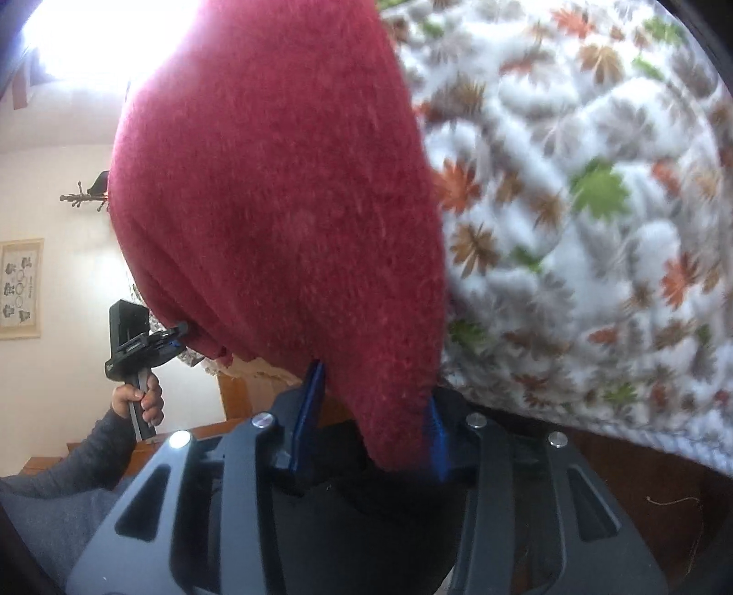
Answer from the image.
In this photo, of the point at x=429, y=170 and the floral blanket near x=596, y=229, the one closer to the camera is the floral blanket near x=596, y=229.
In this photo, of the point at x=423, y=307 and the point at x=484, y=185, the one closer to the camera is the point at x=484, y=185.
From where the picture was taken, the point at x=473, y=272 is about 2.9 inches away.
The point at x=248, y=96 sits 2.6 inches from the camera.
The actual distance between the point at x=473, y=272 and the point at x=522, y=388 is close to 1.9 inches.
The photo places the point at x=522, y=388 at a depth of 3.4 inches.
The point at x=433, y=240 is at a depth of 3.1 inches.
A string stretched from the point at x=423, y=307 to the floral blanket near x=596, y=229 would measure 2.2 inches.
